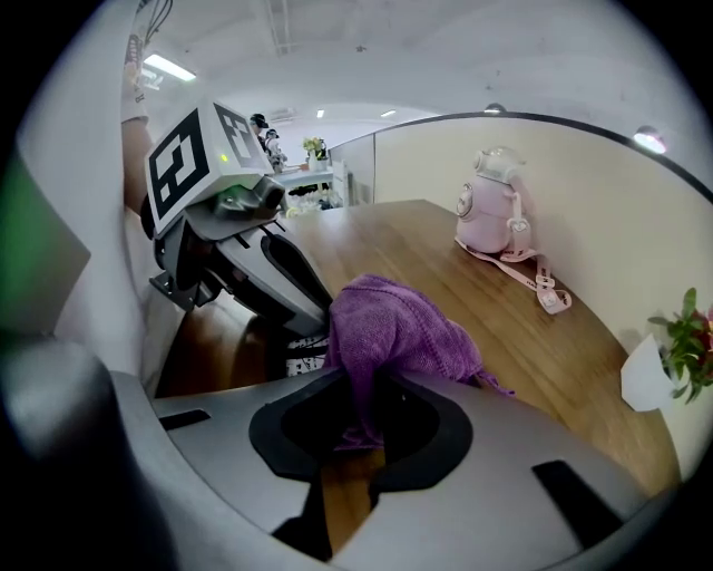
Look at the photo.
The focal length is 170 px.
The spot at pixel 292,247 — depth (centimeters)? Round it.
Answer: 16 cm
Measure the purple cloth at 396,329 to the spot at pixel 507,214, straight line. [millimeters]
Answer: 245 mm
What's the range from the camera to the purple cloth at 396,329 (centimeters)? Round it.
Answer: 10 cm
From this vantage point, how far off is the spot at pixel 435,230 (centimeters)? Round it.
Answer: 33 cm
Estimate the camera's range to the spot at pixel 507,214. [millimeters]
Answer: 190 mm
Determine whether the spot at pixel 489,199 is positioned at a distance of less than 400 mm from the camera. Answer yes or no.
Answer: yes
